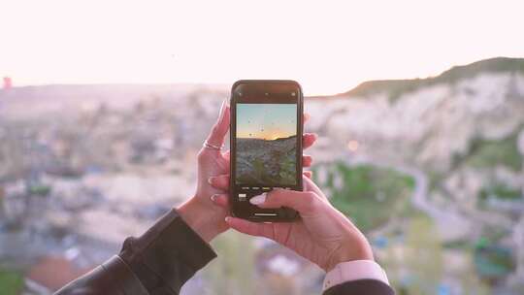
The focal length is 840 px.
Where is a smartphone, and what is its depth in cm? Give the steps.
Location: (265, 145)
Endpoints: (260, 221), (269, 80)
Apparent span = √((269 - 260)² + (221 - 80)²) = 141 px
Physical span ≈ 15.5 cm
Depth = focal length × physical span / apparent span = 840 × 15.5 / 141 = 92.3 cm
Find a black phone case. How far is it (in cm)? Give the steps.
Location: (299, 185)
Endpoints: (265, 221), (271, 80)
Apparent span = √((271 - 265)² + (221 - 80)²) = 141 px
Physical span ≈ 14.8 cm
Depth = focal length × physical span / apparent span = 840 × 14.8 / 141 = 88.2 cm
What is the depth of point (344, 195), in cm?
112.4
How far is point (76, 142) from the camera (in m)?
1.12
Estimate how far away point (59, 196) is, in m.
1.13
